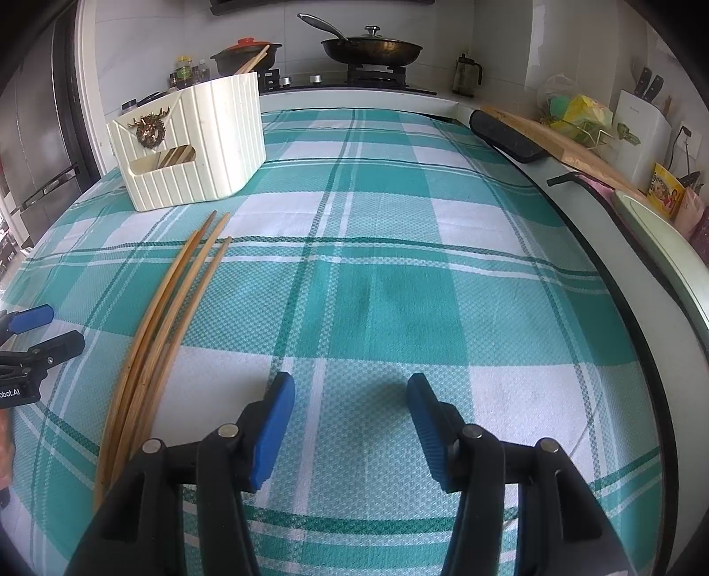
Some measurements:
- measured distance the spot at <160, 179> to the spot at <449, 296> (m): 0.295
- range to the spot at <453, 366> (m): 0.129
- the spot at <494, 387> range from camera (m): 0.121
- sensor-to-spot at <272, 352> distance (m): 0.135
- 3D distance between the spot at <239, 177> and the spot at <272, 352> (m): 0.202
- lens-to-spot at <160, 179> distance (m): 0.212
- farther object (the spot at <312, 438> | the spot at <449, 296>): spot at <449, 296>
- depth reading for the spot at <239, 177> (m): 0.241
